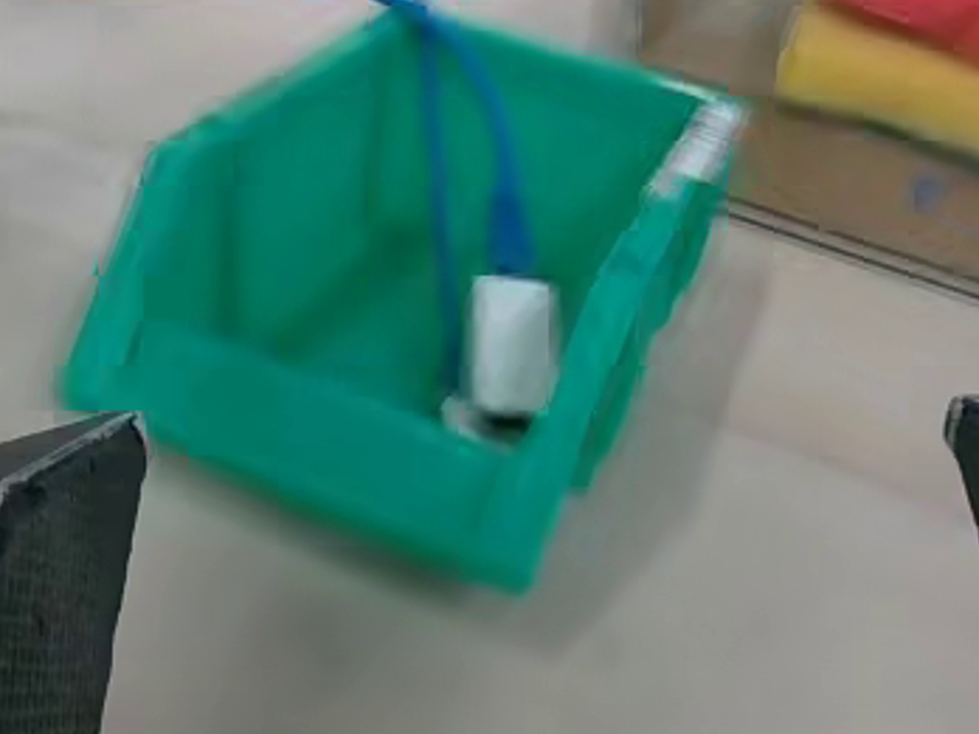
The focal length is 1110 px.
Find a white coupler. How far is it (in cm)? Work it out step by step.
Pixel: (513, 341)
Opposite edges: (513, 279), (513, 420)
Size in pixels = 420 − 279 = 141 px
Physical size ≈ 3.4 cm
Depth = focal length × physical size ÷ size in pixels = 1110 × 3.4 ÷ 141 = 26.8 cm
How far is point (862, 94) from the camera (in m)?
0.399
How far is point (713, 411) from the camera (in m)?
0.324
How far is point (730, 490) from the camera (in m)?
0.295
